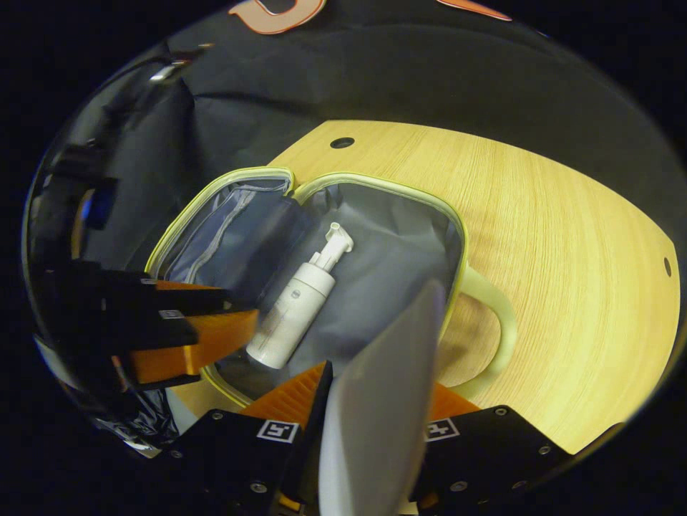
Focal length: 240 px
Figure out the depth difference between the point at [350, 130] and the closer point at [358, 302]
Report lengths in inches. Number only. 9.1
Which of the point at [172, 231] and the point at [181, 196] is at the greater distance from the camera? point at [181, 196]
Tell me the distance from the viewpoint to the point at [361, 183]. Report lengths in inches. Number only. 11.7
